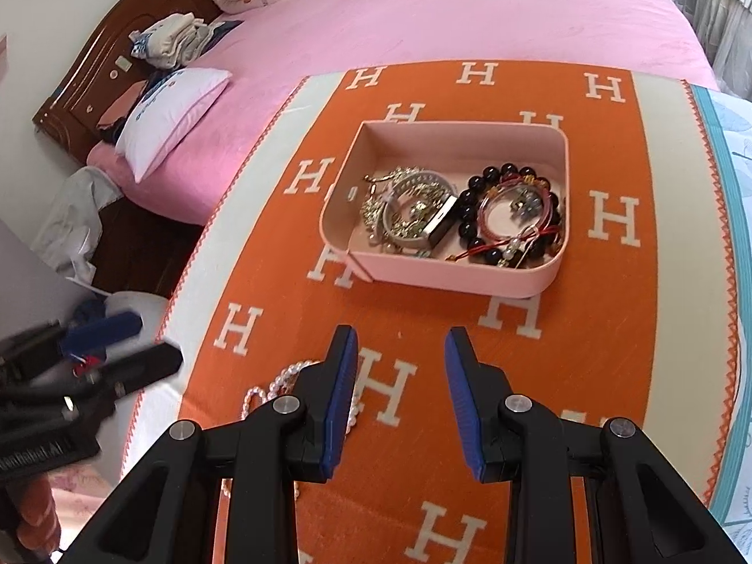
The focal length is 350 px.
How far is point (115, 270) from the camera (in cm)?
101.9
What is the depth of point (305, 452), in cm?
6.8
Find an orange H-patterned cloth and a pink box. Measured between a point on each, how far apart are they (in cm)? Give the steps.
Orange H-patterned cloth: at (634, 330), depth ~ 20.0 cm
Pink box: at (452, 149), depth ~ 29.3 cm
Offset in the image plane ~ 18.4 cm
Depth offset = 29.3 - 20.0 = 9.3 cm
Total distance = sqrt(offset in the image plane**2 + depth offset**2) = sqrt(18.4**2 + 9.3**2) = 20.6 cm
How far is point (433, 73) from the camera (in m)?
0.394
